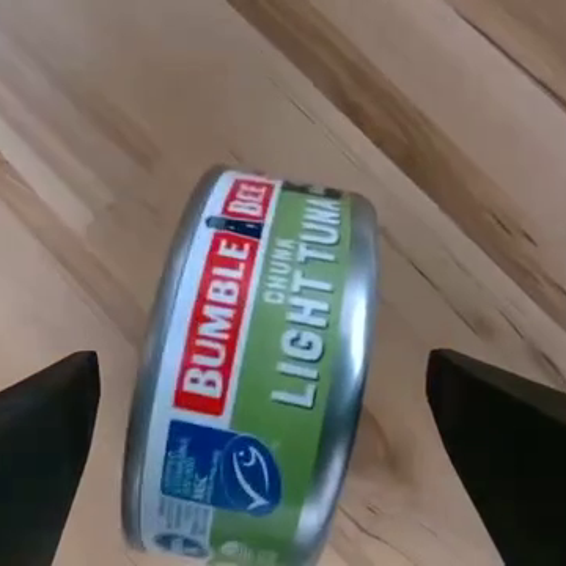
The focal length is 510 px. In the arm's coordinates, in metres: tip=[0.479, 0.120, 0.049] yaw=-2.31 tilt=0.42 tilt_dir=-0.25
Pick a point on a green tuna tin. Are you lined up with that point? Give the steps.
Green tuna tin: pixel (252, 378)
Where the gripper would land: (271, 371)
Error right in the picture ≈ 0.000 m
Error up in the picture ≈ 0.004 m
Picture right, in the arm's axes = (cos(yaw), sin(yaw)) = (cos(-2.31), sin(-2.31)) = (-0.674, -0.739)
Picture up, in the arm's axes = (-sin(yaw), cos(yaw)) = (0.739, -0.674)
Move = error right × picture right + error up × picture up = 0.000 × (-0.674, -0.739) + 0.004 × (0.739, -0.674) = (0.003, -0.003) m
Goal = tip + move = (0.479, 0.120) + (0.003, -0.003) = (0.482, 0.117) m
Length of the move = √(0.003² + (-0.003)²) = 0.004 m
Lined up (within 0.02 m)? 0.004 < 0.02, so yes
